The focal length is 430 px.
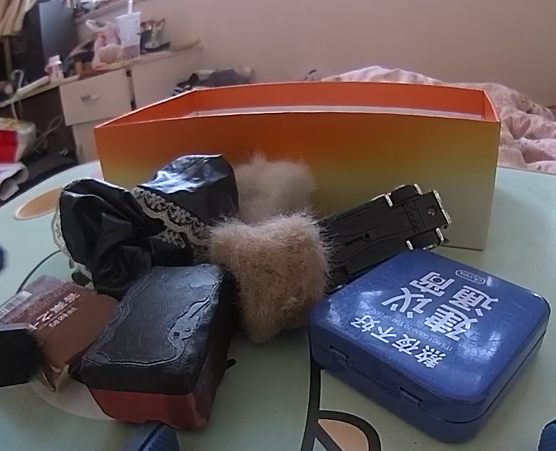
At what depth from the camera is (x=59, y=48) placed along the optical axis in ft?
5.533

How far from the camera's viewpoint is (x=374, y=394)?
0.125 m

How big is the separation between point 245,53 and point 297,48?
203 millimetres

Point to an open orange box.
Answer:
[304, 143]

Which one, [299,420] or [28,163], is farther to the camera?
[28,163]

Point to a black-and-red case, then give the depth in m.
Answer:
(159, 347), 0.123 m

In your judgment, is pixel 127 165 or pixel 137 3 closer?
pixel 127 165

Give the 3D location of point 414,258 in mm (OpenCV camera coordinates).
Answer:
(52, 12, 159)

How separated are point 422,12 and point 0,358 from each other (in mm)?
1495

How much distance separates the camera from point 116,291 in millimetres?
173

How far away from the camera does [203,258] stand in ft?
0.563

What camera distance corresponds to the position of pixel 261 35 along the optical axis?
4.916 feet

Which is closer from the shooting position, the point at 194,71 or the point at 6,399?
the point at 6,399

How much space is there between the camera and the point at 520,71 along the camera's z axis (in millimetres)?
1214

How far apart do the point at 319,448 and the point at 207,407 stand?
0.038 meters

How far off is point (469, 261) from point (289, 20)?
1.465 m

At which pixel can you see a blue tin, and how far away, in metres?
(429, 343), 0.117 metres

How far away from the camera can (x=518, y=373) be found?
4.64 inches

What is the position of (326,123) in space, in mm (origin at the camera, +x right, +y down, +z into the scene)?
(23, -51, 209)

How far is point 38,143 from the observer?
1584 mm

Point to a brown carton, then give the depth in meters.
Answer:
[44, 309], 0.163 meters
